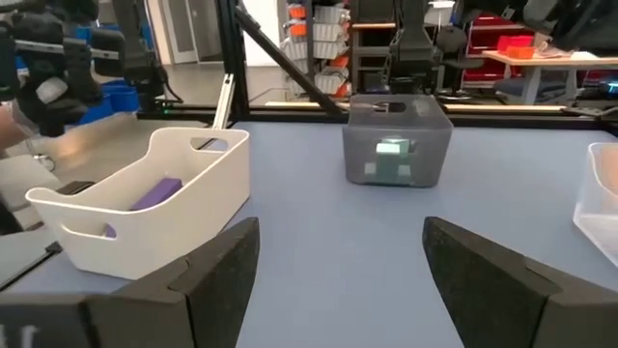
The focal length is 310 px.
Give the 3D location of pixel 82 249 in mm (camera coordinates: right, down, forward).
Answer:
(-203, 66, 274)

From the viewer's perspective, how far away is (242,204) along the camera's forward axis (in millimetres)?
393

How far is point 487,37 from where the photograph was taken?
323.3 cm

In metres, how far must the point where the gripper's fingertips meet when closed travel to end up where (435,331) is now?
0.167

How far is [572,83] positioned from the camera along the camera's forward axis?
244.5cm

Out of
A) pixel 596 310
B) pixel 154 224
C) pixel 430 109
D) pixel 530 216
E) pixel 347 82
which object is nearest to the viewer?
pixel 596 310

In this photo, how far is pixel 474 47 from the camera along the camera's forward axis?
3303 millimetres

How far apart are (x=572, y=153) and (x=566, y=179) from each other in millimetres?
104

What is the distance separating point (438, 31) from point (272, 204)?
11.296 ft

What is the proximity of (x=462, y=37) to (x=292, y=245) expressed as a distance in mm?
3564

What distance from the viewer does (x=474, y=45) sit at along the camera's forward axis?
10.830 ft

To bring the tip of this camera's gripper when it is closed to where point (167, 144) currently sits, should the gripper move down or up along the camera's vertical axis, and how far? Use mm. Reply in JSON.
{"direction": "up", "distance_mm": 60}

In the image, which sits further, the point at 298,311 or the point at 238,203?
the point at 238,203

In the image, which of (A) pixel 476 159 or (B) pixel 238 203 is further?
(A) pixel 476 159

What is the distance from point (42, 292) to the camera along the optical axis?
0.893 feet

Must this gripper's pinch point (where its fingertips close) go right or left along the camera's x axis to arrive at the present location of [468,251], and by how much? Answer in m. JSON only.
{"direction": "right", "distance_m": 0.030}

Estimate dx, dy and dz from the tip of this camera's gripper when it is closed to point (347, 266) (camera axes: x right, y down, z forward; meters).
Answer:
(0.023, 0.065, 0.177)

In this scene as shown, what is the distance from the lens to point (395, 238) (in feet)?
1.054

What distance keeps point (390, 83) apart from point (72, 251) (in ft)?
1.797

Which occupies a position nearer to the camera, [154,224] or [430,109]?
[154,224]

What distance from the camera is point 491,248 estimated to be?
0.078m

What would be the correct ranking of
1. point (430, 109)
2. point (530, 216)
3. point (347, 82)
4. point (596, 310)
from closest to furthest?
point (596, 310)
point (530, 216)
point (430, 109)
point (347, 82)

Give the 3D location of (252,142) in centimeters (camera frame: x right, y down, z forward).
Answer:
(-11.3, -6.2, 60.0)

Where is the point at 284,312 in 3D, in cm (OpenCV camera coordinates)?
(-2.1, 10.7, 24.3)

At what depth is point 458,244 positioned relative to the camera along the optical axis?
8.4 centimetres

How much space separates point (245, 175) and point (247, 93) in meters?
0.366

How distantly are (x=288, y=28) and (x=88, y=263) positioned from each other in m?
2.383
